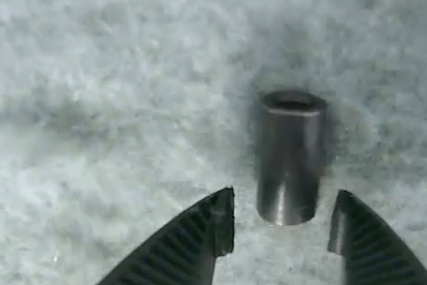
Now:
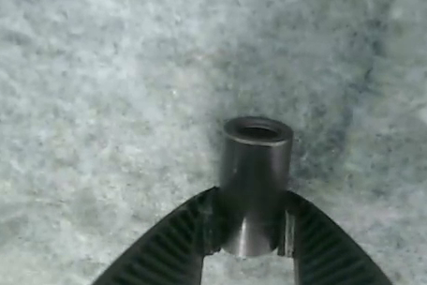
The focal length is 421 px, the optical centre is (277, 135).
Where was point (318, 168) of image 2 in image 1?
out of view
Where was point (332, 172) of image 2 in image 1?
out of view
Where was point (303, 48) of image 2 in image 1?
out of view
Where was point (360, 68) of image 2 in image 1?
out of view
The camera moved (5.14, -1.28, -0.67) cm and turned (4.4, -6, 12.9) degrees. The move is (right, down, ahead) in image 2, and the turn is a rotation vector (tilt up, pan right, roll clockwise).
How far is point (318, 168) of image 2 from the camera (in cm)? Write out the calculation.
Match in image 1: out of view, so can't triangulate
Depth by eye ≈ 12.3 cm
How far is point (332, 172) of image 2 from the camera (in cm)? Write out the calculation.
Match in image 1: out of view, so can't triangulate
Depth by eye ≈ 12.3 cm
